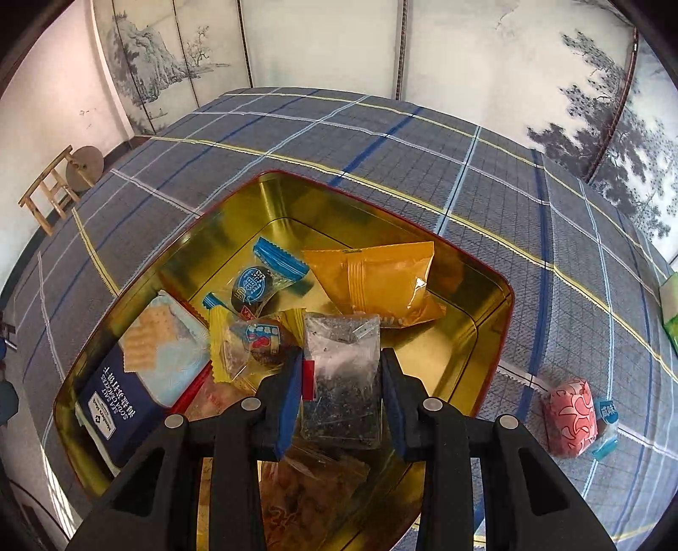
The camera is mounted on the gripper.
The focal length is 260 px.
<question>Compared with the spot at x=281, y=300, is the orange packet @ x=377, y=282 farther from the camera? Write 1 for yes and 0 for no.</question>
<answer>0</answer>
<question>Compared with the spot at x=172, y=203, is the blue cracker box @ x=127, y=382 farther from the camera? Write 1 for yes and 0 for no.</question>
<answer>0</answer>
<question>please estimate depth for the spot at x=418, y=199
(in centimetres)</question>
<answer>21.8</answer>
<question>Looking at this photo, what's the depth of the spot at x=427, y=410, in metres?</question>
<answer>0.073</answer>
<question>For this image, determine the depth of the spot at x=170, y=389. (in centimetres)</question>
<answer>10.8</answer>
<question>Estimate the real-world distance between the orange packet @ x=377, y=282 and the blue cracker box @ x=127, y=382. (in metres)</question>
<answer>0.152</answer>
